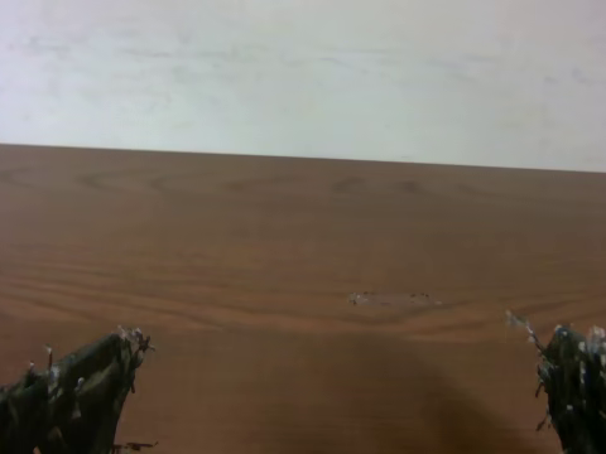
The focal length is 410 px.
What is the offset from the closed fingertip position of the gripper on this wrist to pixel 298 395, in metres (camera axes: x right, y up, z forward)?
(-0.009, -0.079, 0.181)

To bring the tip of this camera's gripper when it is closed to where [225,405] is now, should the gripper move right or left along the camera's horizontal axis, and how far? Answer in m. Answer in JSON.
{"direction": "left", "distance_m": 0.056}

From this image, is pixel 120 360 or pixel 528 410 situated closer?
pixel 120 360

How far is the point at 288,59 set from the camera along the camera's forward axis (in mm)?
544

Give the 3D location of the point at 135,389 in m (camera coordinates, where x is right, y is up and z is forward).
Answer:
(-0.112, -0.109, 0.282)

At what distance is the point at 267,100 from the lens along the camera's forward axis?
0.574 m

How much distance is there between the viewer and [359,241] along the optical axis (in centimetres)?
42.8

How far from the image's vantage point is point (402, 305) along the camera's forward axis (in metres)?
0.348

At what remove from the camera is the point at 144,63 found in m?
0.562

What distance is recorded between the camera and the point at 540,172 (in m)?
0.582

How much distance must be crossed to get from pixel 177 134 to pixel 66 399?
57.9 cm

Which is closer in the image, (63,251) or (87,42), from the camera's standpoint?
(63,251)

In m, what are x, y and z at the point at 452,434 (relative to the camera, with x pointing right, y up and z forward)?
(0.094, -0.130, 0.250)

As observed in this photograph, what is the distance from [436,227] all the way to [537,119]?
0.259m

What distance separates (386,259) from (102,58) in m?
0.466

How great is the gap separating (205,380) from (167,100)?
431 mm

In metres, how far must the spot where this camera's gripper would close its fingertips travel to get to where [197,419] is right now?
0.202

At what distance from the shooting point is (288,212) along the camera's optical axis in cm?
47.9

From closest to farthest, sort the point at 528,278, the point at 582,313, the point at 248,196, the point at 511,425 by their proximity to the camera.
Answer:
the point at 511,425 < the point at 582,313 < the point at 528,278 < the point at 248,196

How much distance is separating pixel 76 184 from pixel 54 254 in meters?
0.154

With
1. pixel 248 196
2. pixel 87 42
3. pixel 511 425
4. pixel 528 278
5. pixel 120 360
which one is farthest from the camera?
pixel 87 42

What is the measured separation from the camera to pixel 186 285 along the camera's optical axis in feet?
1.215

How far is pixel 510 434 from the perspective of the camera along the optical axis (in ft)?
0.813

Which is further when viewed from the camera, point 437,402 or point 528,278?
point 528,278

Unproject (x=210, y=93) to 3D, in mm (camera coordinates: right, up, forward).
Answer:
(-128, 185, 577)

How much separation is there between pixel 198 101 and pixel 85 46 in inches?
6.26

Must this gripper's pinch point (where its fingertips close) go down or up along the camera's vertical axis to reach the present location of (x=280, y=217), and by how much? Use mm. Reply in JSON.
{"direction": "up", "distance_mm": 45}
